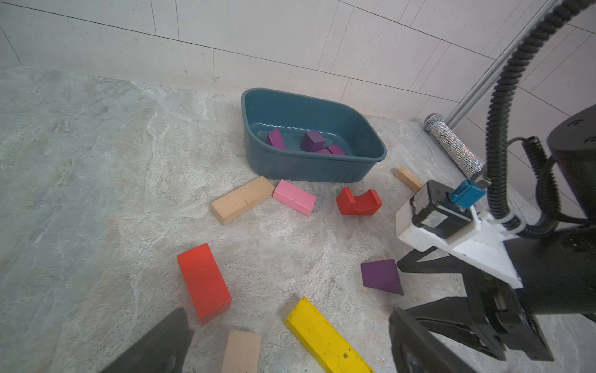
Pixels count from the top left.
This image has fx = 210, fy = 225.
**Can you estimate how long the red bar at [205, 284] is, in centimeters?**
6.5 cm

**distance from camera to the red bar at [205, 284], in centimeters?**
19.6 cm

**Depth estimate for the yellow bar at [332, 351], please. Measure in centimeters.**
19.6 cm

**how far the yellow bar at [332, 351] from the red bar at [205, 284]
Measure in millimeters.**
133 mm

